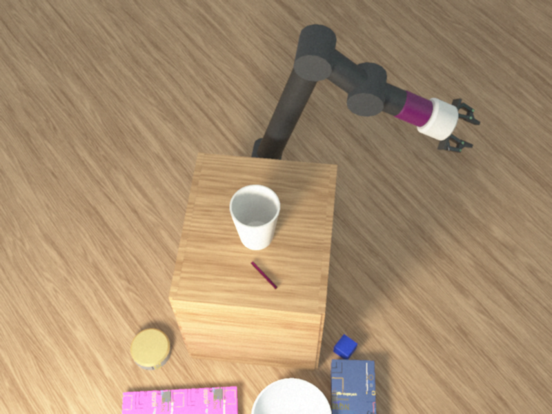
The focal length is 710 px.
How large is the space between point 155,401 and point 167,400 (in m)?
0.024

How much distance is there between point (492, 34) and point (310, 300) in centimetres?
113.6

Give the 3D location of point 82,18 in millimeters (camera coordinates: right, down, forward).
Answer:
(-560, -546, 2065)

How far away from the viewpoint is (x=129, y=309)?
161.3 cm

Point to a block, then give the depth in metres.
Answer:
[345, 347], 1.526 metres

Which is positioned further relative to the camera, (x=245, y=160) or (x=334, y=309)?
(x=334, y=309)

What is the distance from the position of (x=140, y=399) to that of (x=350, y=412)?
434mm

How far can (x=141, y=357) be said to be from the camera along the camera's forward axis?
152.0 centimetres

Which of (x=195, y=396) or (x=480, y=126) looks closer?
(x=195, y=396)

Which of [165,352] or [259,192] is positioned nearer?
[259,192]

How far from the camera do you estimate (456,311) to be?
1.603 metres

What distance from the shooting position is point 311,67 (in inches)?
49.07

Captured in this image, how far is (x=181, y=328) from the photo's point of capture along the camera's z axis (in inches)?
55.49

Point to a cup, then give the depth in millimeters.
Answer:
(255,213), 1327 millimeters

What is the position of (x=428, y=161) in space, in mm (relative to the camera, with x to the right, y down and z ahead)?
(385, -114, 1806)

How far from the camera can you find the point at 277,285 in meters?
1.285

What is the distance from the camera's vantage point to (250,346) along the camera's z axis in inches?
56.89

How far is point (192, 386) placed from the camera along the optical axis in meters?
1.524

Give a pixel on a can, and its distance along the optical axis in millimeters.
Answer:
(150, 349), 1529 millimeters

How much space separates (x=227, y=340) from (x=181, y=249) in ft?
0.753
